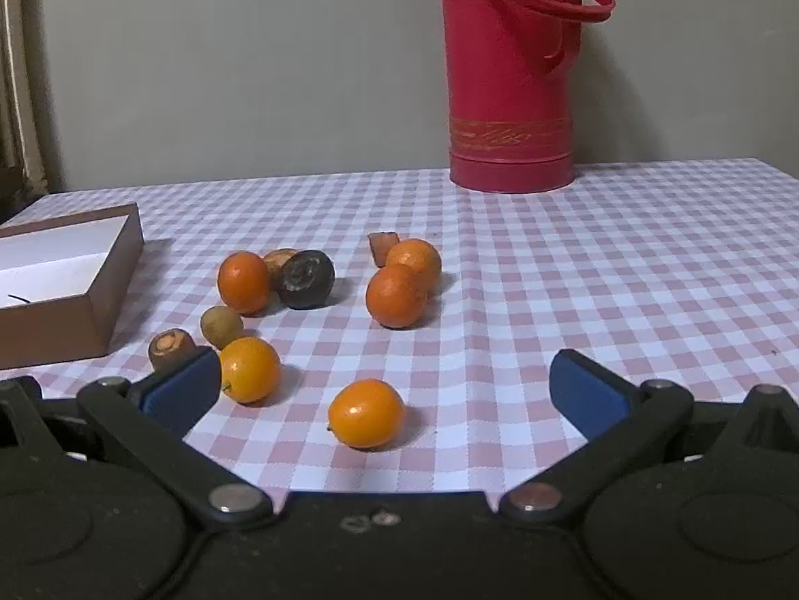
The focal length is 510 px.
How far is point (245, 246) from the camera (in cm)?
44.7
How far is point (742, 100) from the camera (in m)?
0.582
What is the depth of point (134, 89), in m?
0.694
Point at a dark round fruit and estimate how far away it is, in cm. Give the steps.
Position in the image: (306, 278)
Endpoints: (305, 250), (305, 309)
Size in the image = 309 − 250 = 59 px
Real size ≈ 4.0 cm
Depth = focal length × real size ÷ size in the image = 510 × 4.0 ÷ 59 = 34.6 cm
